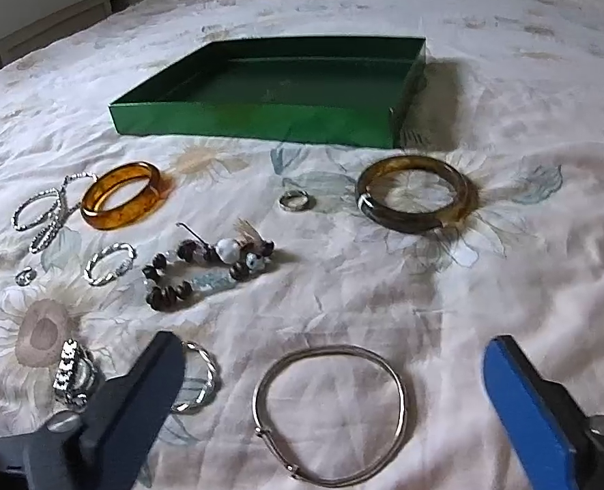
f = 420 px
The photo places the point at column 485, row 150 at a depth of 297 mm.
Depth-wise, of the point at column 87, row 179 and the point at column 511, row 371, the nearer is the point at column 511, row 371.
Of the two, the point at column 543, row 269 and the point at column 119, row 196, the farther is the point at column 119, row 196.
Seen from the camera, the point at column 578, row 214 lies at a depth of 232 mm.
By my estimate, the point at column 399, row 161 is 295 mm from the camera.
Between the point at column 578, row 214 and the point at column 485, row 150, the distance is 93 mm.
